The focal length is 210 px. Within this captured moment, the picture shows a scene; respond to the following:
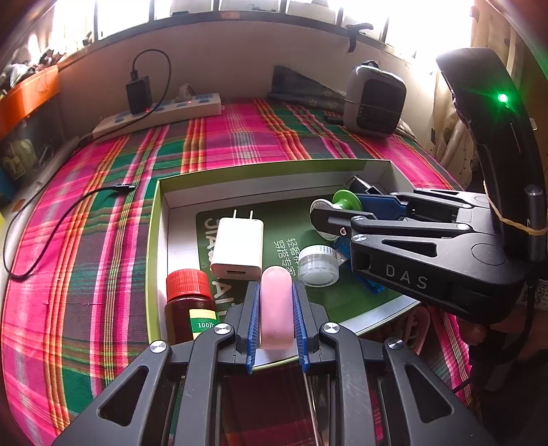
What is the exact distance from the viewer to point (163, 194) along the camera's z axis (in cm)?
16.0

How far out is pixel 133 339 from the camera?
0.346ft

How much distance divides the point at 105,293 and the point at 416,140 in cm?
61.6

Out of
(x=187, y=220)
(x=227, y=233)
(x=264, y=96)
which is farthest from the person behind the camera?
(x=264, y=96)

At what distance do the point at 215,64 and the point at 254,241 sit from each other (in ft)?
1.363

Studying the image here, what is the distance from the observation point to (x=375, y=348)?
68mm

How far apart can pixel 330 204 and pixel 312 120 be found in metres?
0.270

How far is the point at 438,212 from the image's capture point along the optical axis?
0.115 metres

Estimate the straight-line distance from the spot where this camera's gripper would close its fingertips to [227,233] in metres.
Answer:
0.048

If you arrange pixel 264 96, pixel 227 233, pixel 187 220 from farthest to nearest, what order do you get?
pixel 264 96
pixel 187 220
pixel 227 233

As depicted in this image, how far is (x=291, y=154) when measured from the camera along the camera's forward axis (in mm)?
253

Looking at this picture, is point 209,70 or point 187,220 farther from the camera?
point 209,70

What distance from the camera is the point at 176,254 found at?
14.8cm

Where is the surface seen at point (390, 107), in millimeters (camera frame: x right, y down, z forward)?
(207, -221, 284)

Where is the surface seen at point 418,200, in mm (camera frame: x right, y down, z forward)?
(105, -24, 127)

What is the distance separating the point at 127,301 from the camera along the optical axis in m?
0.121

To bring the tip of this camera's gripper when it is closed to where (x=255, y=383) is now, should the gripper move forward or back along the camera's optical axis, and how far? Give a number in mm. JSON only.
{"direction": "back", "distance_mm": 29}

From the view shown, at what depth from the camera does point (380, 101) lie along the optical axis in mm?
275

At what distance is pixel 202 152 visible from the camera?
23.7 cm

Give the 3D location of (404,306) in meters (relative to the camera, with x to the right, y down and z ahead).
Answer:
(0.104, 0.059, 0.137)

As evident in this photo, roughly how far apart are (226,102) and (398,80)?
341 mm

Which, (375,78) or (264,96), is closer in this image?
(375,78)

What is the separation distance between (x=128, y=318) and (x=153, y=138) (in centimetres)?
27.0

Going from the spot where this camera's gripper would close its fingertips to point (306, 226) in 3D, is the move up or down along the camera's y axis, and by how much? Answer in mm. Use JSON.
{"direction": "up", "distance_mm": 40}

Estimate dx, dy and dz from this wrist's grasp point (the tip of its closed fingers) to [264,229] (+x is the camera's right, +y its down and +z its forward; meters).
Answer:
(-0.007, -0.038, 0.041)

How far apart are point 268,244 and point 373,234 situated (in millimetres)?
88

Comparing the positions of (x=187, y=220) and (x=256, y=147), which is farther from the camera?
(x=256, y=147)
